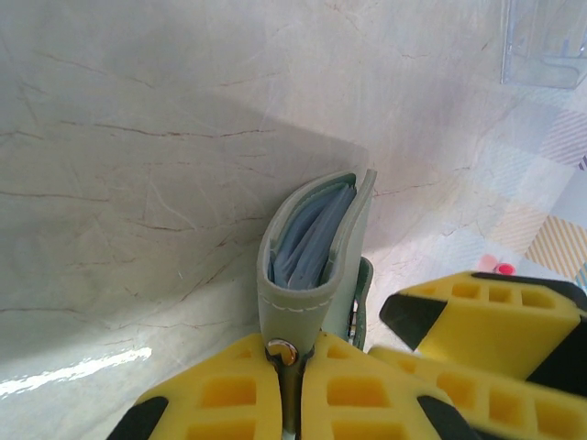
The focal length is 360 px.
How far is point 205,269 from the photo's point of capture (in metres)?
0.102

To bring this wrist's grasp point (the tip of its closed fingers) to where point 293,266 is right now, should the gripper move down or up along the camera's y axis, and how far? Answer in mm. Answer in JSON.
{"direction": "up", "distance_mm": 24}

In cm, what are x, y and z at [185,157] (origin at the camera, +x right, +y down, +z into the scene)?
(-2.3, -1.4, 8.1)

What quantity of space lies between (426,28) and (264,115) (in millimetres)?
71

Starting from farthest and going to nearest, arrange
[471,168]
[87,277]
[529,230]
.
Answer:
[529,230] → [471,168] → [87,277]

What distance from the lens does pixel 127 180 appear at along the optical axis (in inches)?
2.91

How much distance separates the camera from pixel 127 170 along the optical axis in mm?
73

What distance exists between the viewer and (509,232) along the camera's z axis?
0.408 metres

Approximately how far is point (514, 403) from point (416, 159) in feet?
0.330

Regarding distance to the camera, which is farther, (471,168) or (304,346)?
(471,168)

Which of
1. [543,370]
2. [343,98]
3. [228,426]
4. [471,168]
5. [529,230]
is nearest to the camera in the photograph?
[228,426]

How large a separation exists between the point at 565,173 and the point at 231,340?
0.565 meters

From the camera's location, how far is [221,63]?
0.076m

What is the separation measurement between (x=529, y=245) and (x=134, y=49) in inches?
27.01

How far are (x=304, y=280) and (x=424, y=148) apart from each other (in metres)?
0.104

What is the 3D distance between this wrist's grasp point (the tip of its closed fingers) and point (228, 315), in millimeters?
33

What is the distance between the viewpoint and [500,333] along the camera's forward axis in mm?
131

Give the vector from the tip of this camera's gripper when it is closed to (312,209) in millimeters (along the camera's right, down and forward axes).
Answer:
(7, -39, 19)

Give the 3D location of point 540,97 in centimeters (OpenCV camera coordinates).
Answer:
(17.6, -8.6, 24.9)

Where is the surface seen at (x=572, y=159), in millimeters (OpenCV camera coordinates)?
(382, -83, 478)

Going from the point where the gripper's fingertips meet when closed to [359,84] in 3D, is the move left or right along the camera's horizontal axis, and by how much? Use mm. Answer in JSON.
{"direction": "right", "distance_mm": 21}

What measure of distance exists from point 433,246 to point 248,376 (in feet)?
0.645

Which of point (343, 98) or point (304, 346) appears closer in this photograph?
point (304, 346)

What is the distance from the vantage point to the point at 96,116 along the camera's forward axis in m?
0.064

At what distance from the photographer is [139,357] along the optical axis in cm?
10.0

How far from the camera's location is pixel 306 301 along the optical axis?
0.235 ft

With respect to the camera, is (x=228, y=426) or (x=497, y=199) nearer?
(x=228, y=426)
